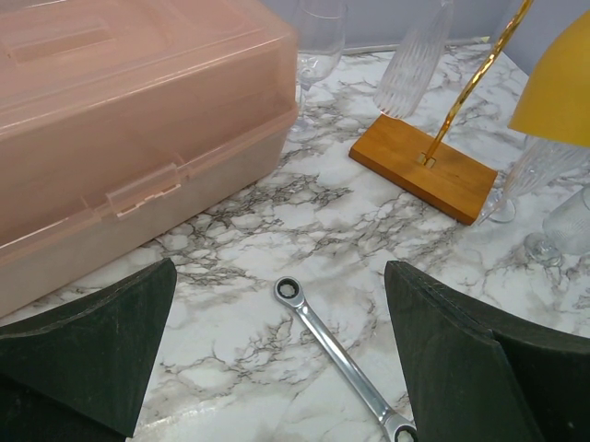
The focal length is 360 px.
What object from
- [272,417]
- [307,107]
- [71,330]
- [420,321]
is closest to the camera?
[71,330]

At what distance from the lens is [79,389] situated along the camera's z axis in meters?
0.08

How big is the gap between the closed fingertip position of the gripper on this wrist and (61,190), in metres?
0.24

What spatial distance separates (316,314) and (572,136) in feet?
0.98

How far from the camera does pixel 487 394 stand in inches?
2.83

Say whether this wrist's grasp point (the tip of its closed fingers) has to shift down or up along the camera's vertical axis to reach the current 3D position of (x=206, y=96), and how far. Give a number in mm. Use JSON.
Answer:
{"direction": "up", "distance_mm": 140}

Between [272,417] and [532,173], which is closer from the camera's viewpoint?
[272,417]

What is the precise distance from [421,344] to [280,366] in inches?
12.16

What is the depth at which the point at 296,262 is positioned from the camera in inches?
18.08

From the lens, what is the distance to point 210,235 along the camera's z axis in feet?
1.51

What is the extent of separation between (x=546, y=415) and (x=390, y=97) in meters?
0.41

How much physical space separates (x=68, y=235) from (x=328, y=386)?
0.30m

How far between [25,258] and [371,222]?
0.40m

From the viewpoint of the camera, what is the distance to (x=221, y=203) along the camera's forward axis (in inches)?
19.29

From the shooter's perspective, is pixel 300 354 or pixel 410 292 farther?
pixel 300 354

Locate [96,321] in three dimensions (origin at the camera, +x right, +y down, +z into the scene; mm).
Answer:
(-51, 24, 90)

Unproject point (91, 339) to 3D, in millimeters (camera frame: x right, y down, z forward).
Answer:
(-51, 28, 88)

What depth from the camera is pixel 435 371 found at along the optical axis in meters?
0.10

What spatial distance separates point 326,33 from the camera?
17.25 inches

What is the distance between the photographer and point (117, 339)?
10.1 cm

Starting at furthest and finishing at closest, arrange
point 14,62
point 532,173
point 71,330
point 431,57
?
point 532,173, point 431,57, point 14,62, point 71,330

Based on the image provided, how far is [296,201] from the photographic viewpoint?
1.679 feet

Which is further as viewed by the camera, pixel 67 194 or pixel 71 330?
pixel 67 194

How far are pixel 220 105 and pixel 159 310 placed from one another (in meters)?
0.27

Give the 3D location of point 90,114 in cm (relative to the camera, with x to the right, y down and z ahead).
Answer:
(-15.9, -8.5, 27.6)

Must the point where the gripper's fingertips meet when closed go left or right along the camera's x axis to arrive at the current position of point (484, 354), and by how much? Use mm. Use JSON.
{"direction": "right", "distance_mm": 44}

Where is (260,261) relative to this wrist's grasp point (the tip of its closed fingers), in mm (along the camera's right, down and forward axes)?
(-40, 27, 302)
